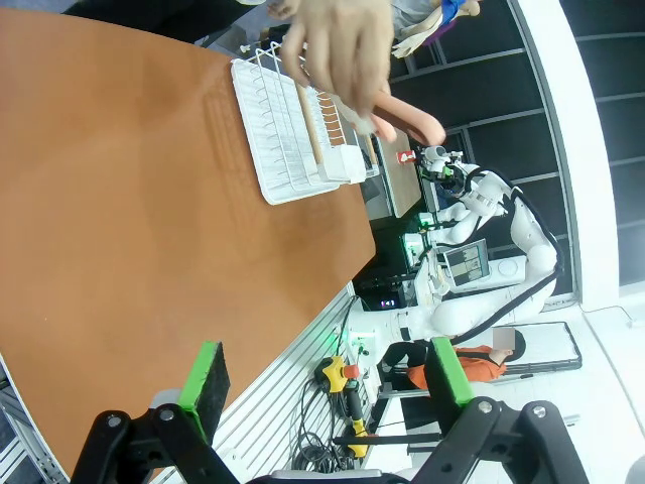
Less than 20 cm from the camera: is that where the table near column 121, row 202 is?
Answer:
no
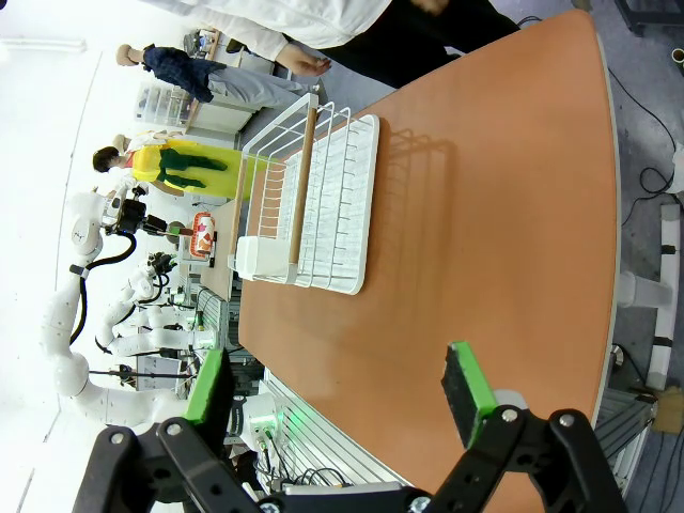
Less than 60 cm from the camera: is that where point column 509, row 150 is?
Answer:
yes
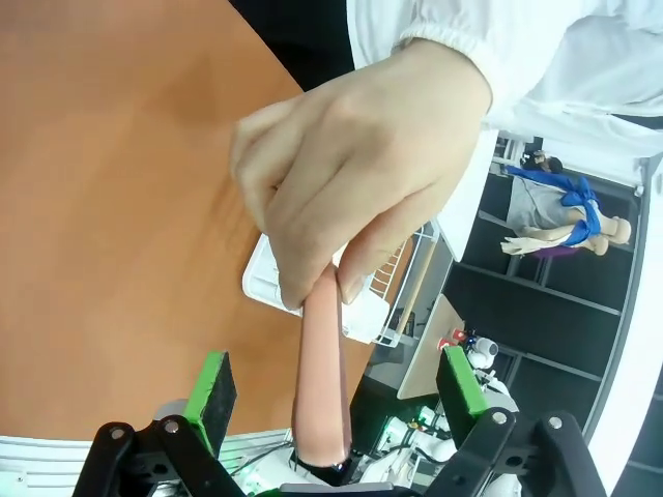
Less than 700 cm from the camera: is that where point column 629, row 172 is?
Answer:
yes
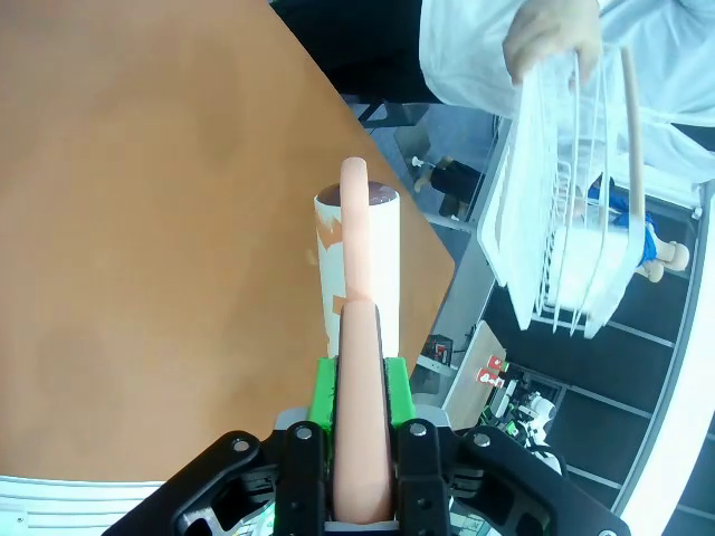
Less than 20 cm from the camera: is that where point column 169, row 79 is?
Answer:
no
